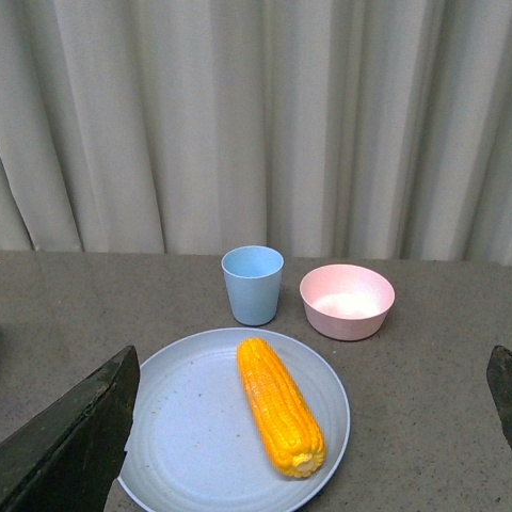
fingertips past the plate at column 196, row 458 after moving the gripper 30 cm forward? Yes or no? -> Yes.
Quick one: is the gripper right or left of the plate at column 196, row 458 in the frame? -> Right.
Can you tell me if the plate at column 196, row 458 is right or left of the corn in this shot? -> Left.
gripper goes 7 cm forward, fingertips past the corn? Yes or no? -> No.
